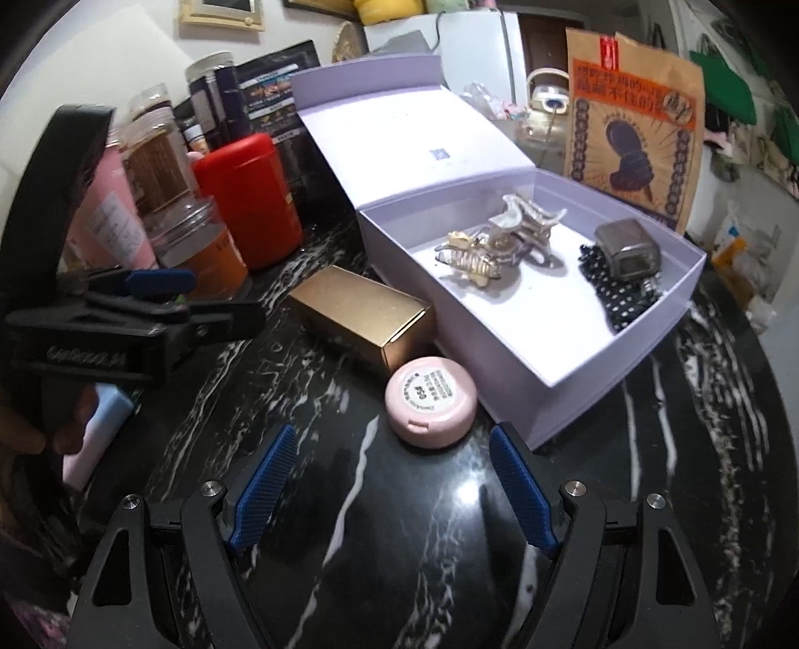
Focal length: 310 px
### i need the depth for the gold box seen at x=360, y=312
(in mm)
181 mm, roughly.

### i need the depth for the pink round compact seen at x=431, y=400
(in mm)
147 mm, roughly.

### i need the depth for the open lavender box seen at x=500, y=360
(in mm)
127 mm, roughly.

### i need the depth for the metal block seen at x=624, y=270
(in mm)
169 mm, roughly.

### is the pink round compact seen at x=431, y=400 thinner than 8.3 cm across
yes

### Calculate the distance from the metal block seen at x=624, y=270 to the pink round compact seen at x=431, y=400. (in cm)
That's roughly 16.6 cm.

